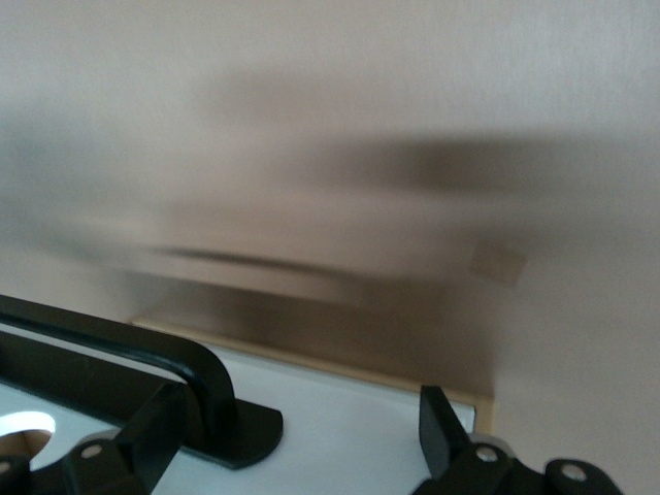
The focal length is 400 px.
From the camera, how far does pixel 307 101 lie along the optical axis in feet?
0.823

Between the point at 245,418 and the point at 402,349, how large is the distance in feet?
0.405

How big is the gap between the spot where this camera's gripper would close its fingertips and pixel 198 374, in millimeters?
50

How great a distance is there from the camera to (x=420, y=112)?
0.747 ft

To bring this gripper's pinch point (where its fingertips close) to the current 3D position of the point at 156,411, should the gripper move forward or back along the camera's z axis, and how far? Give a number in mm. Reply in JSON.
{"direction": "back", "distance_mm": 37}

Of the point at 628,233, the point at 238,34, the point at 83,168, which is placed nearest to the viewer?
the point at 628,233

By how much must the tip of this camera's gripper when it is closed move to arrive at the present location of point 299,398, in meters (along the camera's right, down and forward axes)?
(-0.009, 0.031, 0.078)

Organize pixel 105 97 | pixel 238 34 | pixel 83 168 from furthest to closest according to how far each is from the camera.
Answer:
1. pixel 83 168
2. pixel 105 97
3. pixel 238 34

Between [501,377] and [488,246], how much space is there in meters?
0.093

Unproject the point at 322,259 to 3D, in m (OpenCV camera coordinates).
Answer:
(-0.007, 0.007, 0.286)

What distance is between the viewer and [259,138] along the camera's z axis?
273 millimetres

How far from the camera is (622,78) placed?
0.188 meters

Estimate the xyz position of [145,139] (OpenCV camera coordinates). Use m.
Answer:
(-0.147, -0.086, 0.312)

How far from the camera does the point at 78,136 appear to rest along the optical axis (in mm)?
339

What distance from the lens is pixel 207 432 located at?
0.194m

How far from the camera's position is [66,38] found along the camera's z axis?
30.8 centimetres

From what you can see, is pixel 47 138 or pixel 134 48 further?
pixel 47 138

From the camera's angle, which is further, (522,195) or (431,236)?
(431,236)

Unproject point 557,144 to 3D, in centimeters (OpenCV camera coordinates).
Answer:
(11.8, -5.5, 20.7)

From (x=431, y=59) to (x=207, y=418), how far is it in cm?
21.7

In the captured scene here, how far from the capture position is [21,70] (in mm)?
338

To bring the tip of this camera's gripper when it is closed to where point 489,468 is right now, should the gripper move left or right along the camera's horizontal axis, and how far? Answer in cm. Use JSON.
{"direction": "right", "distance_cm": 5.0}

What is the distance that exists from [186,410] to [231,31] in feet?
0.744

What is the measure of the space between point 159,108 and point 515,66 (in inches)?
9.55

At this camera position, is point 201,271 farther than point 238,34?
Yes

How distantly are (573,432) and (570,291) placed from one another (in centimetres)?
10.1

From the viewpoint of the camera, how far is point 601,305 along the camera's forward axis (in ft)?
0.738
